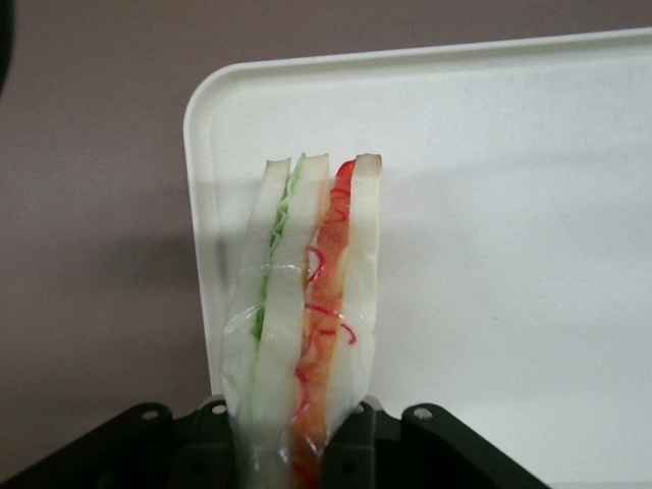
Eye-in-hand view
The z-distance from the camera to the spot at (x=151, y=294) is 9.2 inches.
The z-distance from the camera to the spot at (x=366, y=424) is 4.2 inches.
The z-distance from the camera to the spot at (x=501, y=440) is 9.1 inches.
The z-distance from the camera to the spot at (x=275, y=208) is 6.5 inches.
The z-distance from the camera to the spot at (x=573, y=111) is 8.2 inches.
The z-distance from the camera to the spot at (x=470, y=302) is 8.7 inches.
